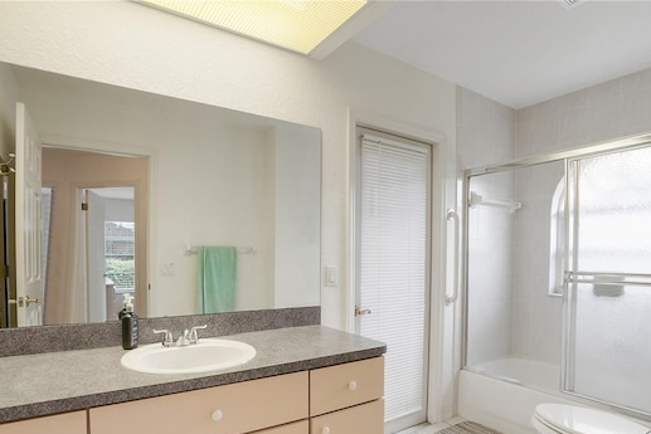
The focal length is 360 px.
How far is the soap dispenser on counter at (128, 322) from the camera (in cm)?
143.4
